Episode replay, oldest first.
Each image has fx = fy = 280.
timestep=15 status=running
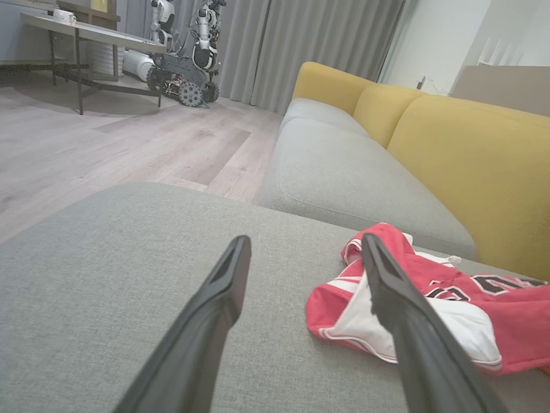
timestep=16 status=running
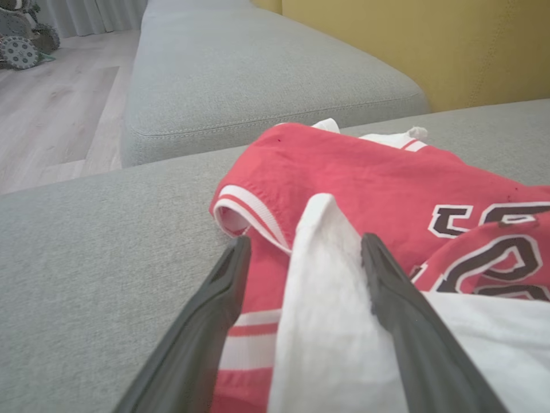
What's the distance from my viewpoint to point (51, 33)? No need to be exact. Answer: Approx. 8ft.
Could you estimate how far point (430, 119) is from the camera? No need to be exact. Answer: Approx. 1ft.
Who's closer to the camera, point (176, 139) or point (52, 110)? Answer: Point (176, 139).
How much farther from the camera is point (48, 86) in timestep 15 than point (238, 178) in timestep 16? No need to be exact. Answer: 6ft.
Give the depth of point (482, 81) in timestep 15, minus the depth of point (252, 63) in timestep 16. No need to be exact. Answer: 3ft.
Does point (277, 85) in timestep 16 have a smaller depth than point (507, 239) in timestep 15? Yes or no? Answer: Yes.
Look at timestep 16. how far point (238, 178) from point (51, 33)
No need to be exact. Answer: Approx. 10ft.
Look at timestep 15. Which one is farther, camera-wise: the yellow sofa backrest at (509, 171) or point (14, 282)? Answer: The yellow sofa backrest at (509, 171).
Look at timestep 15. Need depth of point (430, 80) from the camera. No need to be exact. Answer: Approx. 6ft.
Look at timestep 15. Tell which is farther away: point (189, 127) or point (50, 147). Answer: Point (189, 127).
